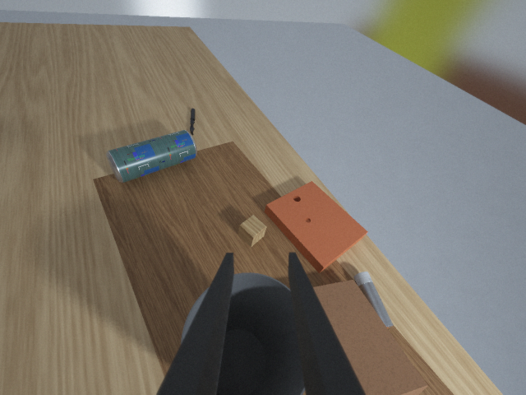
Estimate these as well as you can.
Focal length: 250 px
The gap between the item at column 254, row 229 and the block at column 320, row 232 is 0.030 m.
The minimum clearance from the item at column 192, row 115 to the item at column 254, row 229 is 0.245 m.
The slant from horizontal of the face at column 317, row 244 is 0°.
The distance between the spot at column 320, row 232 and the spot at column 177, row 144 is 0.275 m.
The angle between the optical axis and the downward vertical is 42°.
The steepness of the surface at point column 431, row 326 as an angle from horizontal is 0°.
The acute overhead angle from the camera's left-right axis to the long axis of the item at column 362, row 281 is 79°.
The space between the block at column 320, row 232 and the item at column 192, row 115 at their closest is 0.235 m.
